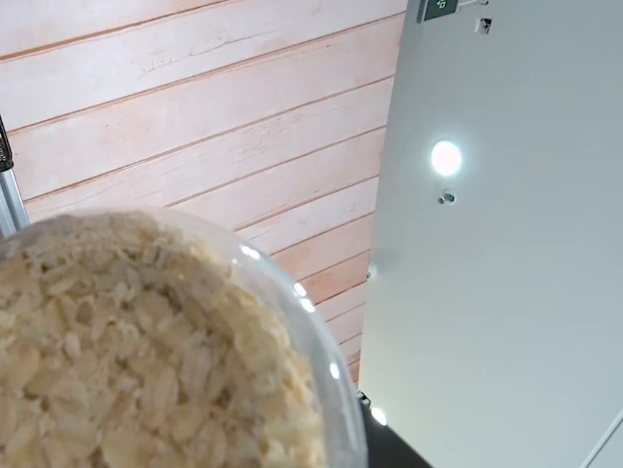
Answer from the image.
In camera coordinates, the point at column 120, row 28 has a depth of 18.3 inches.
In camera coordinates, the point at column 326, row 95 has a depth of 27.2 inches.
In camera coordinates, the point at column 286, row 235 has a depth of 29.9 inches.
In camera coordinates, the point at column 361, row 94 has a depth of 28.9 inches.
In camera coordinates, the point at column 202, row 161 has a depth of 23.6 inches.
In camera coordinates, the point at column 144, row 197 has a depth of 22.2 inches.
